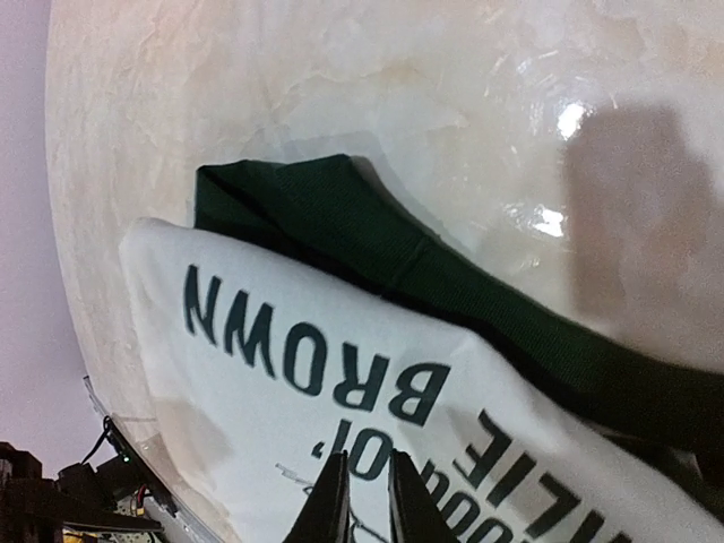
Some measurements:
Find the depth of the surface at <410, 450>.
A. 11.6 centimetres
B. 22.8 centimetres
A
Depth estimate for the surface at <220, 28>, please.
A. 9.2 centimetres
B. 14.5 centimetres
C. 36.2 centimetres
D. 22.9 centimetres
B
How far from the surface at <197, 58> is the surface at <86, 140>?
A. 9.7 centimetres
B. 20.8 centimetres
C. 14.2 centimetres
B
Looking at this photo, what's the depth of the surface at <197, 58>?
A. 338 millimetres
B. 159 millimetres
B
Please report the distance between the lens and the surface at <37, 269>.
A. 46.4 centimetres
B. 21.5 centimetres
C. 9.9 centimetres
A
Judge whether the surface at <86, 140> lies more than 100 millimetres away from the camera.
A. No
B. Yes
B
